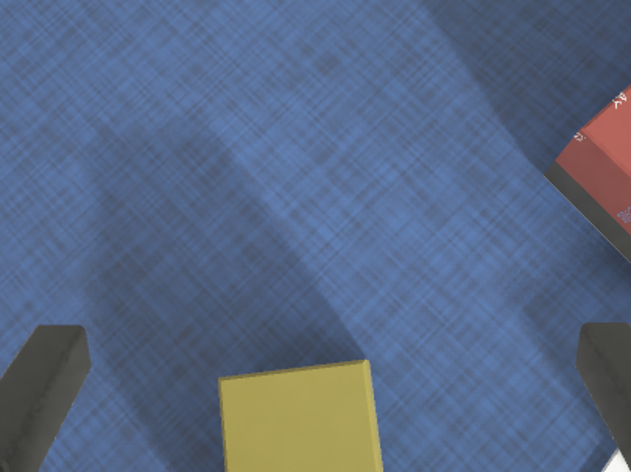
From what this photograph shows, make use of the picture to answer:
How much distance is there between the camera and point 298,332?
0.222m

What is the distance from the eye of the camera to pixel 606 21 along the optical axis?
231mm

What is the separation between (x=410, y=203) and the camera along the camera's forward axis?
8.90 inches

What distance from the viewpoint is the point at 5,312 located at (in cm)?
23.2

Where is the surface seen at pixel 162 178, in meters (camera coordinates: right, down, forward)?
(-0.049, -0.019, 0.235)

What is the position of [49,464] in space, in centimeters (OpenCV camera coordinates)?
(-8.0, 6.8, 22.2)

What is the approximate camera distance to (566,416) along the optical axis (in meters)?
0.210

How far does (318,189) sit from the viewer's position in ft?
0.753

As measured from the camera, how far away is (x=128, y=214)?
0.234 m

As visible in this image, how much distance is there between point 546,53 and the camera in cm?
23.0
